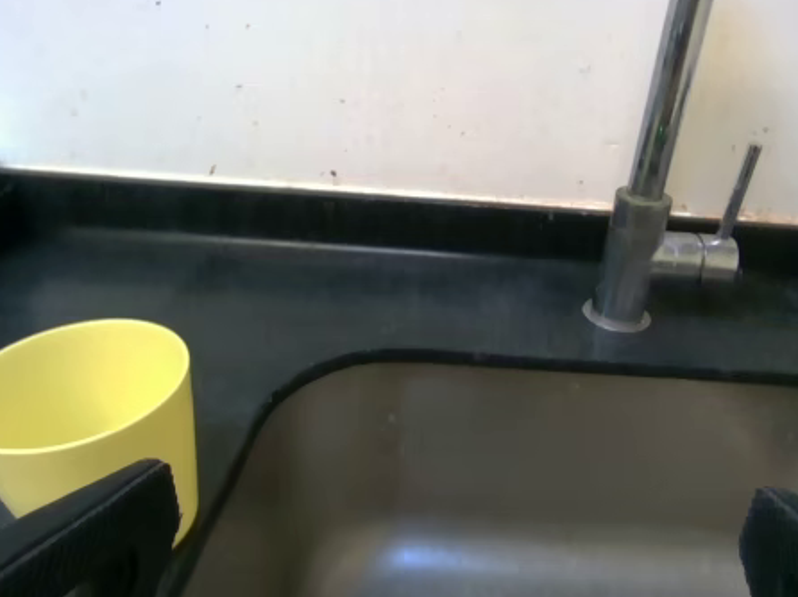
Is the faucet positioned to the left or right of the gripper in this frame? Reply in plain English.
Relative to my fingers, the faucet is on my right.
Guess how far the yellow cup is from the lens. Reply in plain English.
The distance between the lens and the yellow cup is 9.6 inches.
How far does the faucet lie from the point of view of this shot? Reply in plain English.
Relative to the camera, the faucet sits at a depth of 15.3 inches.
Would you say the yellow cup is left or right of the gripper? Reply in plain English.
Relative to my fingers, the yellow cup is on my left.
